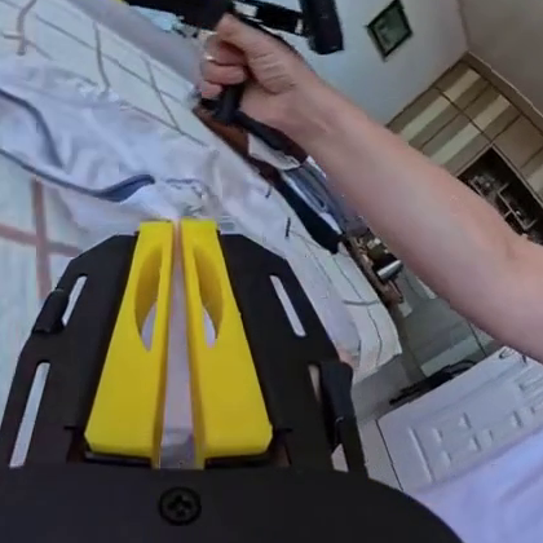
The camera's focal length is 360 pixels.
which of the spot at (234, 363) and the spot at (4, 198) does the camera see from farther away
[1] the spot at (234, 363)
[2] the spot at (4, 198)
2
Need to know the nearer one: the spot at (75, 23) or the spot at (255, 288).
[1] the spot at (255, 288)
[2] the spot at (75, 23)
1
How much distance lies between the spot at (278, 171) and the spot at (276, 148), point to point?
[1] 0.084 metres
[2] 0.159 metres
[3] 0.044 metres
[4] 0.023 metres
1
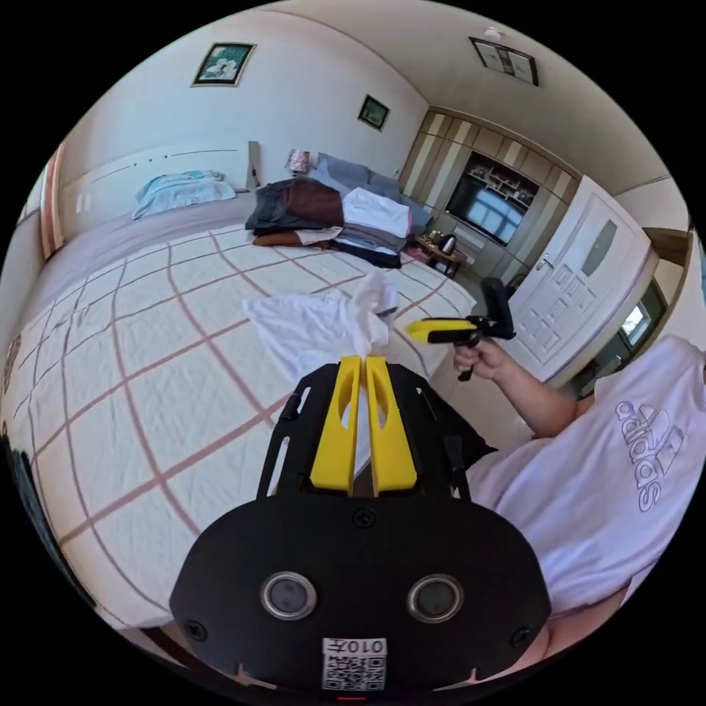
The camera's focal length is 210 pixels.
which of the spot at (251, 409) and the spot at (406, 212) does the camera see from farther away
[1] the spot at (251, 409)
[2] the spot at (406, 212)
2
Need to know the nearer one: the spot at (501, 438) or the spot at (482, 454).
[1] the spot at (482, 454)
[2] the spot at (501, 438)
1
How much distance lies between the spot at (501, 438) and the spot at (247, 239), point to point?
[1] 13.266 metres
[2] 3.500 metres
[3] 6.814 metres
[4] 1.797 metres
4
